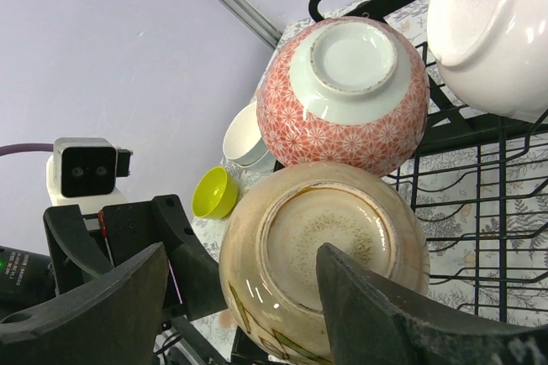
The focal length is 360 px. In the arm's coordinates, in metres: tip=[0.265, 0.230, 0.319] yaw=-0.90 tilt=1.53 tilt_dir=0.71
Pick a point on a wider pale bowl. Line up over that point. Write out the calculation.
Wider pale bowl: at (319, 203)
Where the gripper would land: (285, 270)
Gap right in the picture: about 0.021 m
Gap up in the picture: about 0.028 m
Picture right, in the arm's axes = (cos(yaw), sin(yaw)) = (cos(-0.90), sin(-0.90)) = (0.622, -0.783)
Picture up, in the arm's axes = (-sin(yaw), cos(yaw)) = (0.783, 0.622)
Move = gap right * picture right + gap up * picture up = 0.021 * (0.622, -0.783) + 0.028 * (0.783, 0.622) = (0.035, 0.001) m
Goal = tip + move = (0.265, 0.230) + (0.035, 0.001) = (0.300, 0.231) m
Length of the move = sqrt(0.035^2 + 0.001^2) = 0.035 m
Lined up before the move (within 0.02 m)? 0.035 >= 0.02, so no
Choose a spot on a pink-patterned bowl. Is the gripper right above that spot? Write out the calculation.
Pink-patterned bowl: at (345, 94)
Where the gripper would land: (285, 270)
Gap right in the picture: about 0.044 m
Gap up in the picture: about 0.091 m
Picture right, in the arm's axes = (cos(yaw), sin(yaw)) = (cos(-0.90), sin(-0.90)) = (0.622, -0.783)
Picture up, in the arm's axes = (-sin(yaw), cos(yaw)) = (0.783, 0.622)
Move = gap right * picture right + gap up * picture up = 0.044 * (0.622, -0.783) + 0.091 * (0.783, 0.622) = (0.099, 0.022) m
Goal = tip + move = (0.265, 0.230) + (0.099, 0.022) = (0.364, 0.252) m
Length of the move = sqrt(0.099^2 + 0.022^2) = 0.101 m
Lined up (within 0.02 m)? 0.101 >= 0.02, so no
